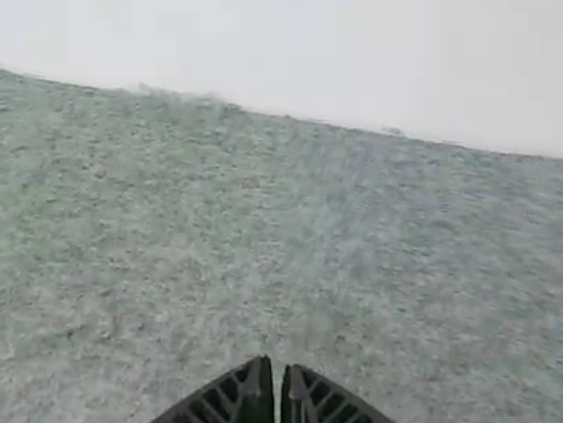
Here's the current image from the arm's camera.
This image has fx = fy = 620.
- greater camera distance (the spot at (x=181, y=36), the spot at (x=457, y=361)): spot at (x=181, y=36)
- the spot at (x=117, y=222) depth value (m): 0.365
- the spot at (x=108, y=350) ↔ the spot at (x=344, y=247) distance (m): 0.139
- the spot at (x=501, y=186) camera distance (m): 0.400
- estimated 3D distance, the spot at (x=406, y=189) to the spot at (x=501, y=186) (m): 0.062
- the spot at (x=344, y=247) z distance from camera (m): 0.354
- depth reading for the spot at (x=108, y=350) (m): 0.293
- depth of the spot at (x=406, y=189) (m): 0.396
